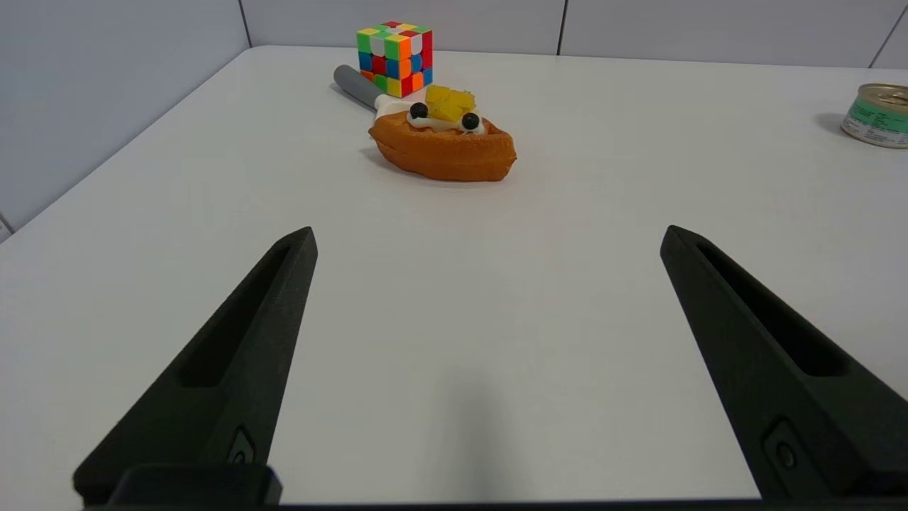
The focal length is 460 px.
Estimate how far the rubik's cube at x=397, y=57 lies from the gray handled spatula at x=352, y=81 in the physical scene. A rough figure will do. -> Approximately 5 cm.
